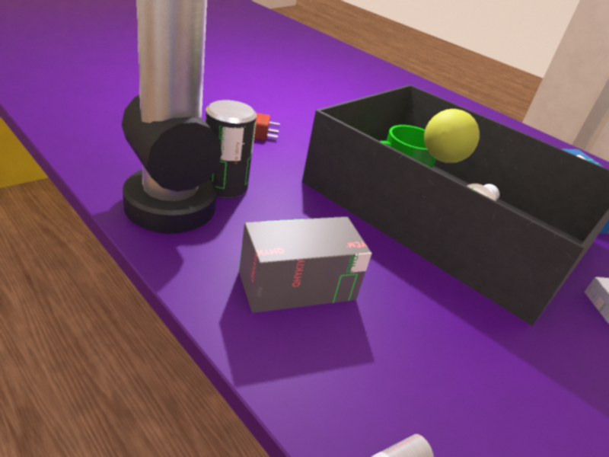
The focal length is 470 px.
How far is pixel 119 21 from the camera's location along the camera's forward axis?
49.40 inches

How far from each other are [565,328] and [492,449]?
0.222 m

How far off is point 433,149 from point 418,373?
33.0 cm

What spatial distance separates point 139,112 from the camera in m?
0.546

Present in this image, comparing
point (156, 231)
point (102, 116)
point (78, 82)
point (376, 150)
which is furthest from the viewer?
point (78, 82)

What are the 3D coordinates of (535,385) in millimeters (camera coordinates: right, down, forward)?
(240, 162, 491)

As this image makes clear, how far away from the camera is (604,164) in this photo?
3.360 feet

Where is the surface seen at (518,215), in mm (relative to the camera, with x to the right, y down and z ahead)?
(239, -14, 529)

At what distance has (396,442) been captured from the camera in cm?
41.2

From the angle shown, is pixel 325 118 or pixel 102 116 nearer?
pixel 325 118

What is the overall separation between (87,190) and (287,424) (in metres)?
0.414

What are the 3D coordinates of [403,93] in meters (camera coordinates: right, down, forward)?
(0.174, -0.238, 0.834)

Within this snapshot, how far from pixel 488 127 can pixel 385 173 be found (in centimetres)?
25.8

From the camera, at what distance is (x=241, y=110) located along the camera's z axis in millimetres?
622

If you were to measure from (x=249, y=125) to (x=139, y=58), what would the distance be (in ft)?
0.525

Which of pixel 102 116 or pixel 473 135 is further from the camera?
pixel 102 116

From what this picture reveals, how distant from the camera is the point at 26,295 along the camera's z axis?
4.572 feet

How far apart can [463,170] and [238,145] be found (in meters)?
0.421

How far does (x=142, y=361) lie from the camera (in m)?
1.283

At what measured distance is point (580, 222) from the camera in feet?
2.395

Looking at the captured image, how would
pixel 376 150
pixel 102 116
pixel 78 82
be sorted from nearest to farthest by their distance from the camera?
pixel 376 150 < pixel 102 116 < pixel 78 82

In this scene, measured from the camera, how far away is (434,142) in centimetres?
66.4
